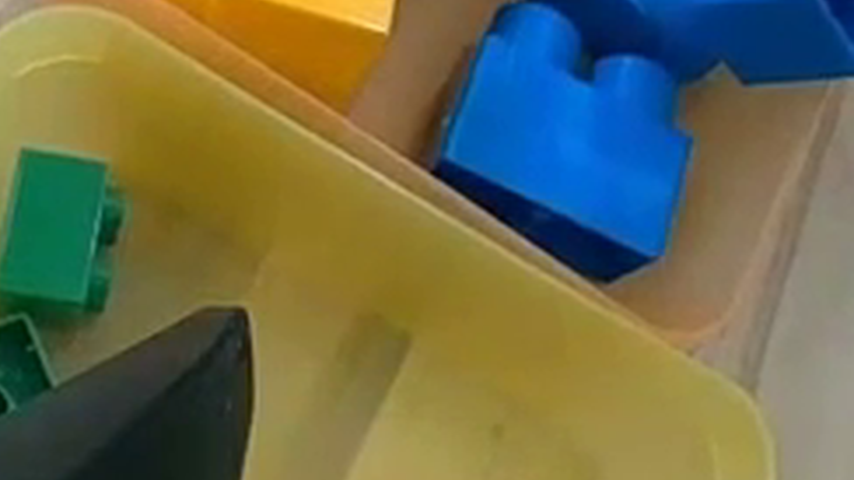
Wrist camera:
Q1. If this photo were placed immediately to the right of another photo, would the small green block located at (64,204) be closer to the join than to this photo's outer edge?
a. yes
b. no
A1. a

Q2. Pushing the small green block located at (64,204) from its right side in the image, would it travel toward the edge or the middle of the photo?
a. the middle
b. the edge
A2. b

